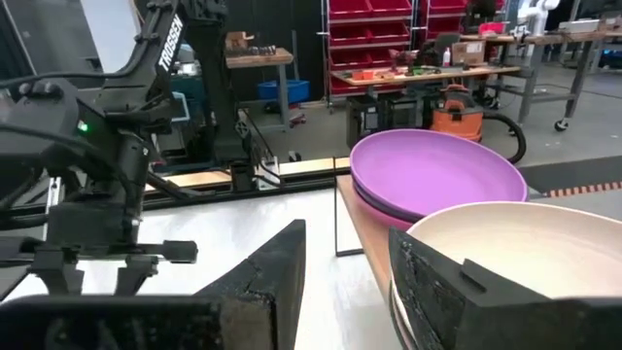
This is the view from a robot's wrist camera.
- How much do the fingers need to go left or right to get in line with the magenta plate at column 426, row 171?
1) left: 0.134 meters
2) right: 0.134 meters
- 2)
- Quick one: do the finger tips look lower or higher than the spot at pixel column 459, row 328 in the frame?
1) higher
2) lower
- 1)
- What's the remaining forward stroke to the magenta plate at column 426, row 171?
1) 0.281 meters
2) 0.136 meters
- 1)
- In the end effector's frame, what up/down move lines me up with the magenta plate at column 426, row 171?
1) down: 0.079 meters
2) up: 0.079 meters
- 1)
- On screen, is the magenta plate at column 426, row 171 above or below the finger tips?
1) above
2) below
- 1)
